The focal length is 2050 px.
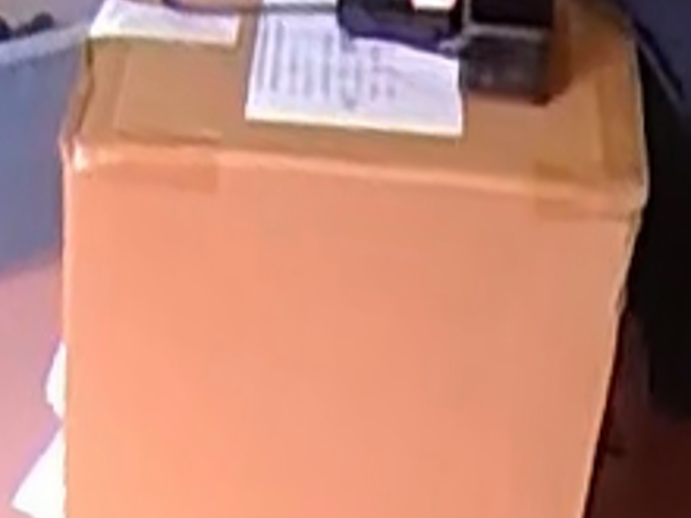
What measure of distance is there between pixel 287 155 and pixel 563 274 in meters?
0.177

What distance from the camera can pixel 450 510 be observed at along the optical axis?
1.376 meters

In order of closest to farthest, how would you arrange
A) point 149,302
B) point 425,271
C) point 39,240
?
point 425,271, point 149,302, point 39,240

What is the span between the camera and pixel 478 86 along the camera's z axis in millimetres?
1349

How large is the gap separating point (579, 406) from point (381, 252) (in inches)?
6.98

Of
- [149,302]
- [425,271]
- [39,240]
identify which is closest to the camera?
[425,271]

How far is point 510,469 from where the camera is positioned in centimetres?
134.4

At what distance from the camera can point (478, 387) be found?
4.256 ft

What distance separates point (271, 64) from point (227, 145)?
0.631 ft

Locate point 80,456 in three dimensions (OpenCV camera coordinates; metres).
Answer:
(-0.187, 0.140, 1.436)

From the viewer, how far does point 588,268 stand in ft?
4.007

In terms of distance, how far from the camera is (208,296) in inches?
52.18

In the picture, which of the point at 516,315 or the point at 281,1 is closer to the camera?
the point at 516,315

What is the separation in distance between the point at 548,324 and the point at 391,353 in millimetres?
101

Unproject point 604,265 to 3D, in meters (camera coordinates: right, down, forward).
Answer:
(0.151, 0.004, 1.225)

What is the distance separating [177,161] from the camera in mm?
1271

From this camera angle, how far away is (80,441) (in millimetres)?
1436

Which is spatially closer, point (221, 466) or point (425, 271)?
point (425, 271)

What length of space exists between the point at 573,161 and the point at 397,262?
0.533 feet

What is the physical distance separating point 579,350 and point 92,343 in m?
0.347

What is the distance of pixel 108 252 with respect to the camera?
53.29 inches

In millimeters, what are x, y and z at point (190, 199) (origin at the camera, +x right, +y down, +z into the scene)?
(-97, -38, 1286)
